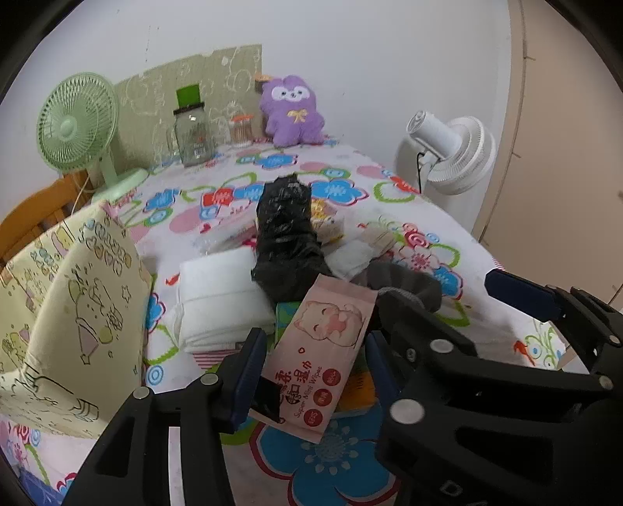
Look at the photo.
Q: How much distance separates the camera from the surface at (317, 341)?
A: Around 116 millimetres.
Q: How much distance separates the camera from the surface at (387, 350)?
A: Around 87 millimetres.
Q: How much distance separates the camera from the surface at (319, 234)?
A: Around 216 millimetres.
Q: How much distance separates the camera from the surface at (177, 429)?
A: Around 111 millimetres.
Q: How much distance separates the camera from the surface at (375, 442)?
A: Around 109 millimetres.
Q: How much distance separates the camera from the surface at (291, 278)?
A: Around 156 millimetres.
